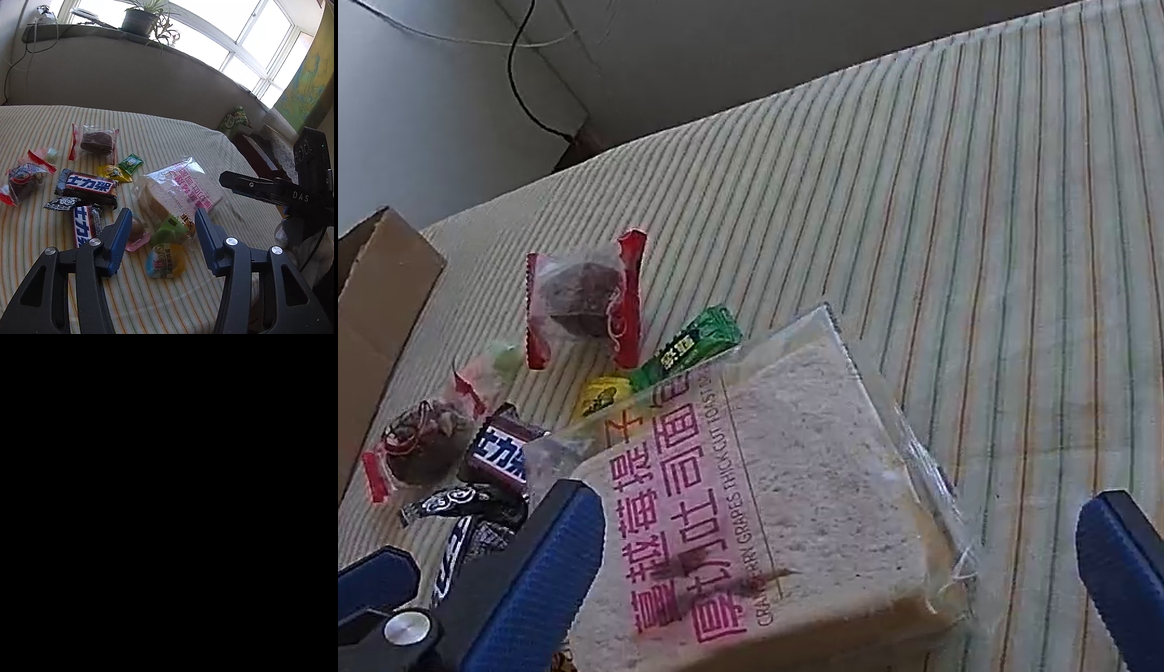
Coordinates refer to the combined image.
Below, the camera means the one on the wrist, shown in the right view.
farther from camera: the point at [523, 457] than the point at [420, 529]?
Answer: No.
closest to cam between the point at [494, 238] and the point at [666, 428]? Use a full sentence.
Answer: Of the point at [494, 238] and the point at [666, 428], the shallower in depth is the point at [666, 428].
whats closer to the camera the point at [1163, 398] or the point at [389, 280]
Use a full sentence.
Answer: The nearer to the camera, of the point at [1163, 398] and the point at [389, 280], is the point at [1163, 398].
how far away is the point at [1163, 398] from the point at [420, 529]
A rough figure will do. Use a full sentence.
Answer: The vector from the point at [420, 529] to the point at [1163, 398] has a length of 315 mm.
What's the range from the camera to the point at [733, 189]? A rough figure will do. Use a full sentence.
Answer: From the lens, the point at [733, 189] is about 306 mm away.
